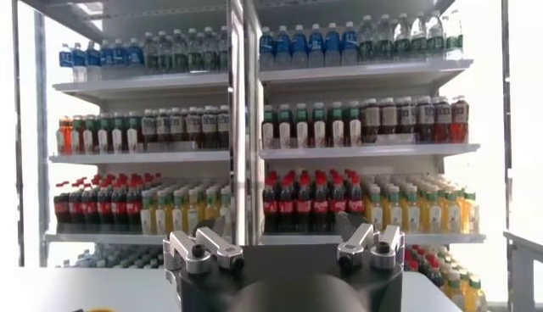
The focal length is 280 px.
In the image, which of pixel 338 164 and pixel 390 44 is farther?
pixel 338 164

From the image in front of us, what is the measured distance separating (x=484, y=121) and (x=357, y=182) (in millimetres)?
713

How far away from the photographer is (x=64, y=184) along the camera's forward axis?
1310 millimetres

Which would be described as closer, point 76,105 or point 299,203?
point 299,203

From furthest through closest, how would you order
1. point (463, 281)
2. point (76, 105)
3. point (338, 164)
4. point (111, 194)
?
point (76, 105) → point (338, 164) → point (111, 194) → point (463, 281)

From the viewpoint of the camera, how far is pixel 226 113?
48.98 inches

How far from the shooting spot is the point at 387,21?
46.73 inches

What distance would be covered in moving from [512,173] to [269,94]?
1.032 m

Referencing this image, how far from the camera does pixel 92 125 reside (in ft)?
4.243

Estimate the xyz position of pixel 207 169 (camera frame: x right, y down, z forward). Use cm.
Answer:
(-36.4, 5.3, 152.4)

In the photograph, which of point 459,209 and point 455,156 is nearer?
point 459,209

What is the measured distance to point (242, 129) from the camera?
1099 mm

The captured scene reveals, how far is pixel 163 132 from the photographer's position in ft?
4.110

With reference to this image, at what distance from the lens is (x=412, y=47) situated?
1.160 m

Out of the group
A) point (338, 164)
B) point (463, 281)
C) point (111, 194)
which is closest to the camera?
point (463, 281)

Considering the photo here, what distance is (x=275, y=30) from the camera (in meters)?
1.508

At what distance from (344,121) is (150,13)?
114.7 cm

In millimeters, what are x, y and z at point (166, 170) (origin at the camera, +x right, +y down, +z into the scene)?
(-594, 63, 1545)

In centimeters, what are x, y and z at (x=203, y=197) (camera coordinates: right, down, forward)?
(-31.5, 17.0, 123.9)

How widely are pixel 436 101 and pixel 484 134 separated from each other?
1.285ft

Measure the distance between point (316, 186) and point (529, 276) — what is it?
0.723 metres

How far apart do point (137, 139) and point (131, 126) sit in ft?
0.221

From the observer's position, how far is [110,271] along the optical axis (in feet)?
2.209
